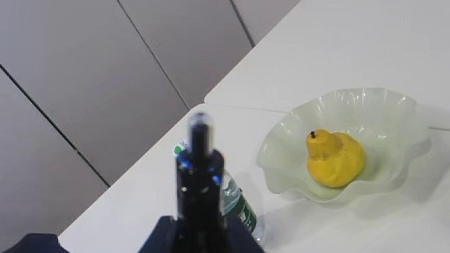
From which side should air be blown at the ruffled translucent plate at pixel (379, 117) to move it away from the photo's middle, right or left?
Left.

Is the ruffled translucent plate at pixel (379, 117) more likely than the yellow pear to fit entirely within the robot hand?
No.

